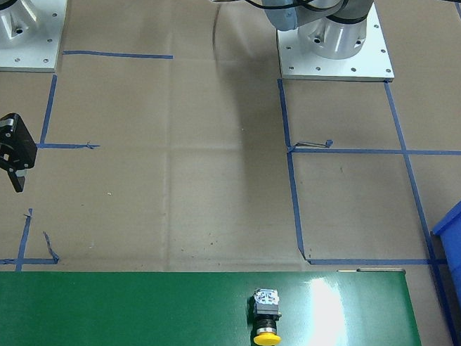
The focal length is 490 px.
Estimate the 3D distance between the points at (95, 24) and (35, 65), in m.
0.18
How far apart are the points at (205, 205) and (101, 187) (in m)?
0.20
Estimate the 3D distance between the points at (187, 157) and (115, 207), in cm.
17.1
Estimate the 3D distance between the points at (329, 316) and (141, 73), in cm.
64.0
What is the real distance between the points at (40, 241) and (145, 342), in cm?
28.2
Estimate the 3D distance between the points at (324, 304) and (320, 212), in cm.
20.6
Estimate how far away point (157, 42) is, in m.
1.11
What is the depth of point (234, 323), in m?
0.74
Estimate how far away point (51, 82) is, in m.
1.04
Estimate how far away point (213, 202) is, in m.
0.92
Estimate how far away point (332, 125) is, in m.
1.03
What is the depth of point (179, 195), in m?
0.92
